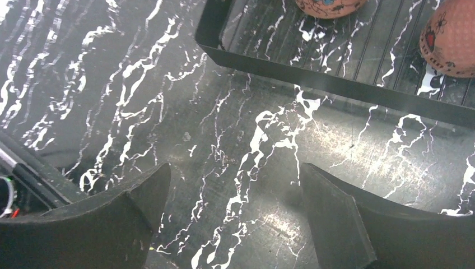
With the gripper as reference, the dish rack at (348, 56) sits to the right.
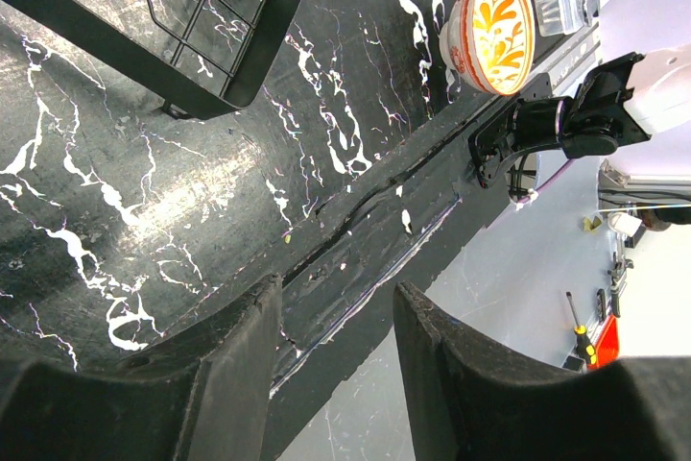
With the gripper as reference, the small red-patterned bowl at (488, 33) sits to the right.
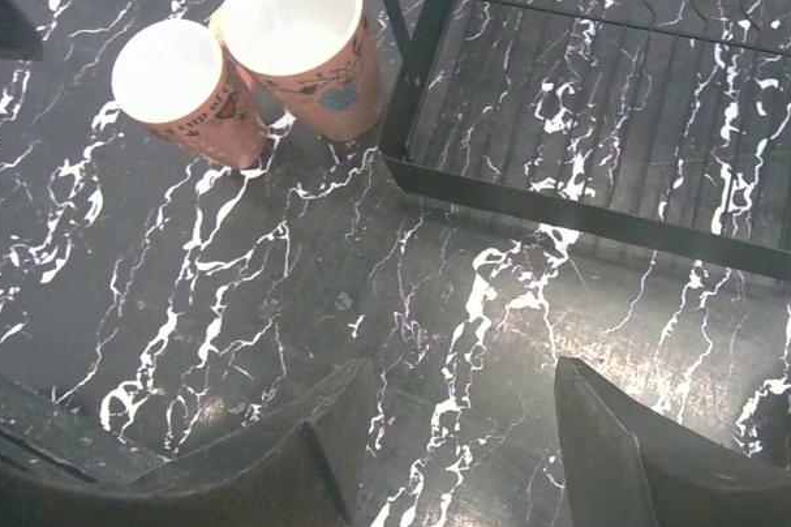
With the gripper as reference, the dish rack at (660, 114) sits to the right.
